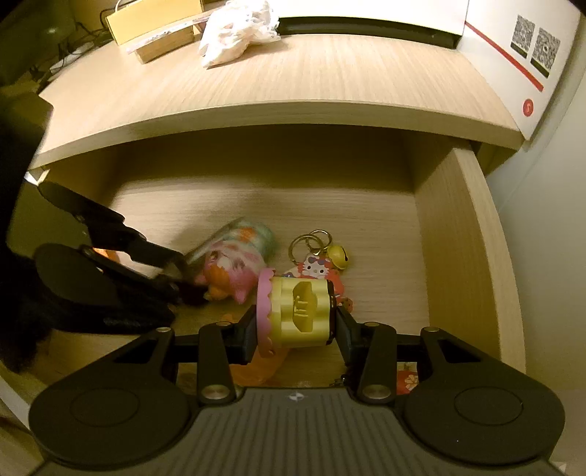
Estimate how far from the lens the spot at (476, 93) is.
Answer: 12.9 centimeters
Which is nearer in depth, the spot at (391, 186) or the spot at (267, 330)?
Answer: The spot at (267, 330)
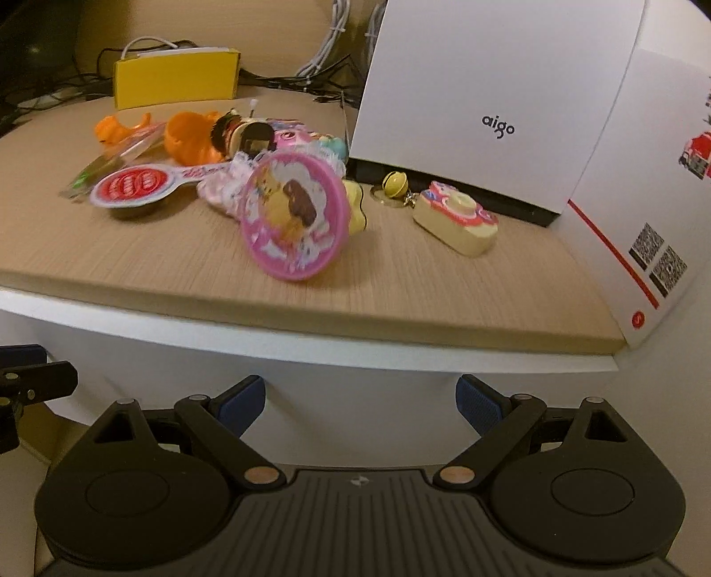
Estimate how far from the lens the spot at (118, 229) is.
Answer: 14.6 centimeters
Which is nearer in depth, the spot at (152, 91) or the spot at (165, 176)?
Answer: The spot at (165, 176)
